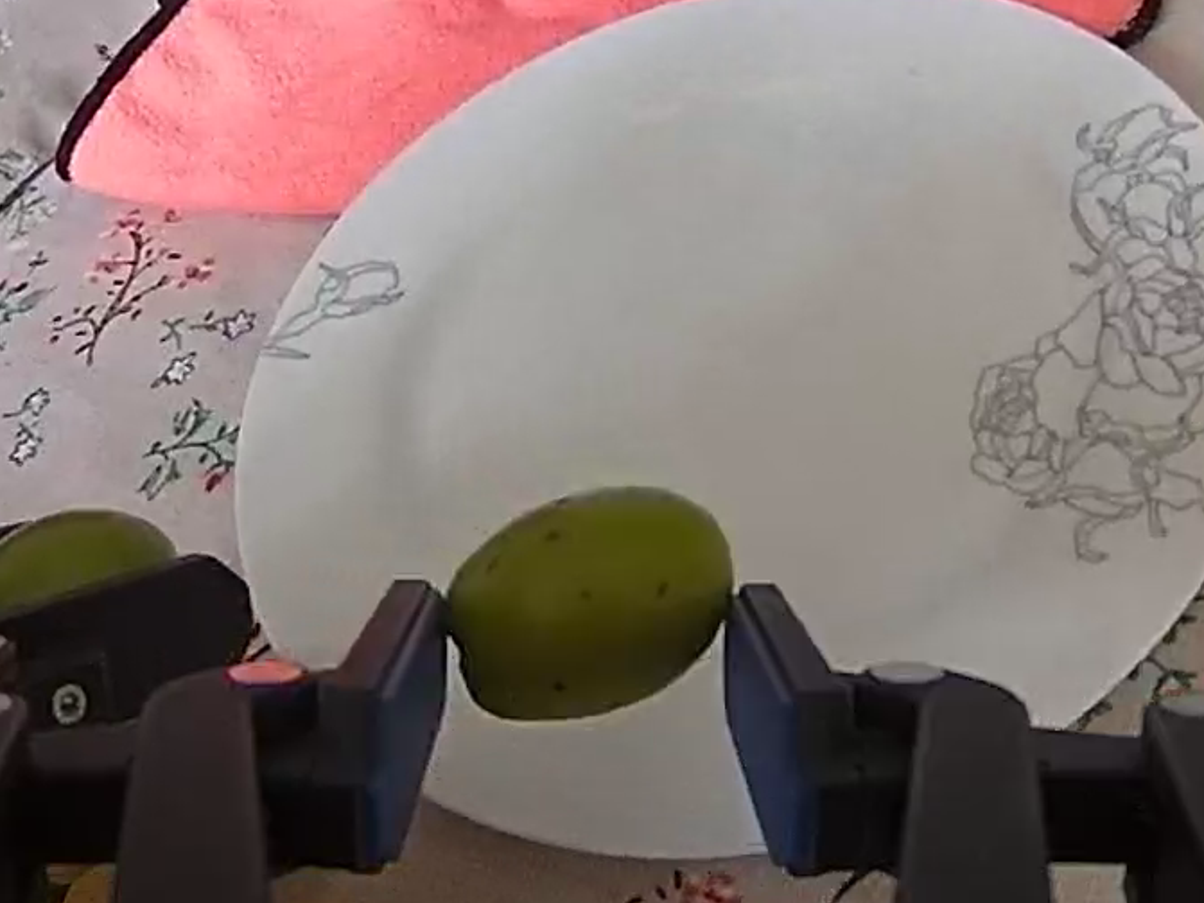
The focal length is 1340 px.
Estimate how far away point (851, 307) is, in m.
0.258
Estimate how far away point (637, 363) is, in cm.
26.6
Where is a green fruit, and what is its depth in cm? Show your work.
Location: (591, 596)
Endpoints: (571, 496), (614, 709)
Span in the image = √((614 - 571)² + (709 - 496)²) = 217 px
Real span ≈ 2.4 cm
Depth = focal length × real span / span in the image = 1340 × 2.4 / 217 = 14.8 cm
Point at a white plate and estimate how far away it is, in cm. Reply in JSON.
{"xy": [889, 271], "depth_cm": 26.0}
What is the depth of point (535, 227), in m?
0.299
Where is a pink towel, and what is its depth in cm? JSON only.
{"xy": [341, 29], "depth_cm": 35.6}
